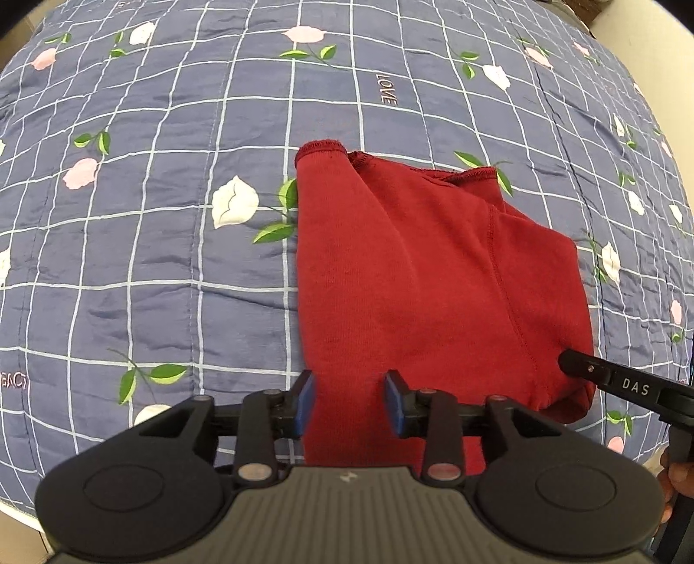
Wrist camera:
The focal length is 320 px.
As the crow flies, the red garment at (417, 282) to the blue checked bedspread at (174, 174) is 238 mm.
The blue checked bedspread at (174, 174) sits 252 mm from the camera.
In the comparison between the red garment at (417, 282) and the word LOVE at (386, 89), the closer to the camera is the red garment.
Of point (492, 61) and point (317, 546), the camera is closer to point (317, 546).
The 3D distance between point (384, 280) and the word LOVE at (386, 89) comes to 247 mm.
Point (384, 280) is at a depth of 197 mm.
